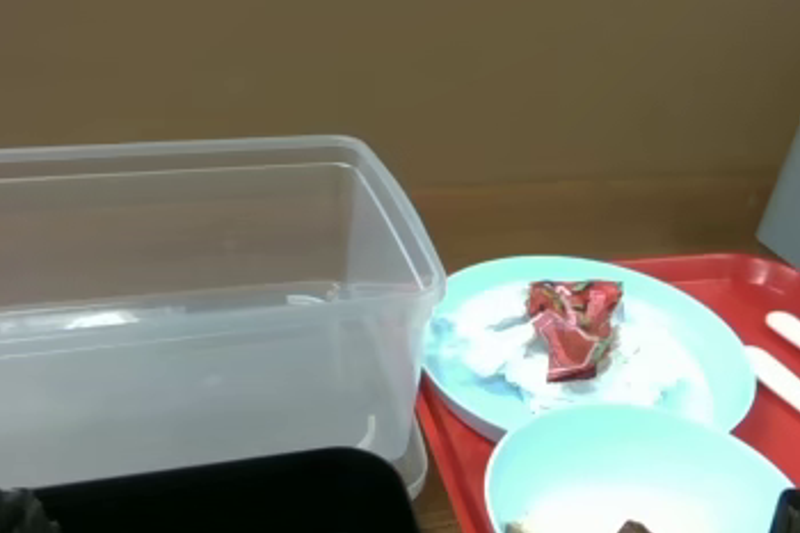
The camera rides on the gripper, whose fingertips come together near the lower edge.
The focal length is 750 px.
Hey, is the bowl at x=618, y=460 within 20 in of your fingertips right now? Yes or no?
Yes.

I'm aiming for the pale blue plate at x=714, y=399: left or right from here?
Pretty sure it's right.

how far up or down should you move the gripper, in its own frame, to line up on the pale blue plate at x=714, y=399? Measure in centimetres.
Shift 16.1 cm down.

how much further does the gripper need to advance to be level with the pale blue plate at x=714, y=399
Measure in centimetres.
24.7 cm or so.

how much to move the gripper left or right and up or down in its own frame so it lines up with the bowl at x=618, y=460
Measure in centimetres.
It's 8.8 cm right and 14.3 cm down in the gripper's frame.

